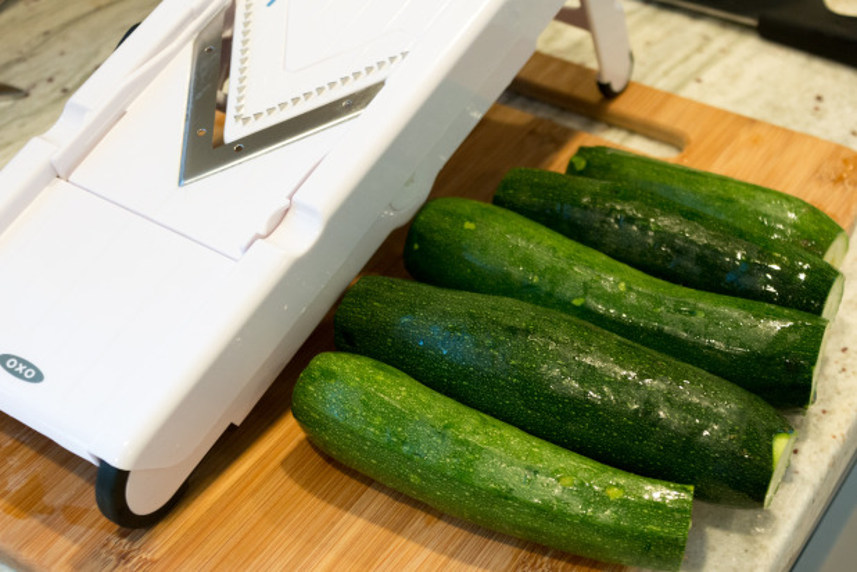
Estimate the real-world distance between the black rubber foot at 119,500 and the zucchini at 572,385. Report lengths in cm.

roughly 16.7 centimetres

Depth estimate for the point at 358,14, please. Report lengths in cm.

roughly 58.7 centimetres

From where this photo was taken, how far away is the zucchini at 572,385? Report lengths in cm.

roughly 53.4 centimetres

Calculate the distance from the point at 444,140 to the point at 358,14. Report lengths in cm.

roughly 6.2 centimetres

